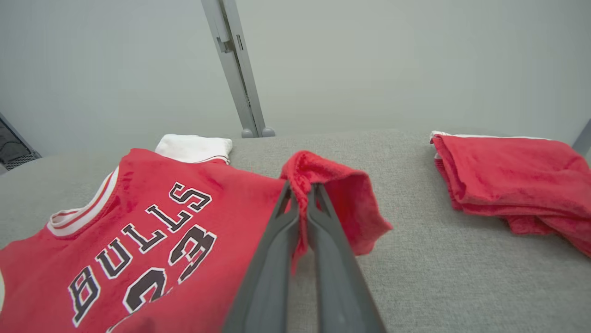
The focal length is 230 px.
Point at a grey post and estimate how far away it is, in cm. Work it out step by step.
Position in the image: (236, 70)
Opposite edges: (224, 72), (250, 64)
Size in pixels = √((250 - 224)² + (72 - 64)²) = 27 px
True size ≈ 7.8 cm
Distance from the camera = focal length · true size / size in pixels = 230 · 7.8 / 27 = 66.4 cm
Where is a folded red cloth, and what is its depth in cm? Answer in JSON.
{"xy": [508, 175], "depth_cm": 19.2}
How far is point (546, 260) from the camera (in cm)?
17.8
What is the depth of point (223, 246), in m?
0.21
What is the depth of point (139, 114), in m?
0.75
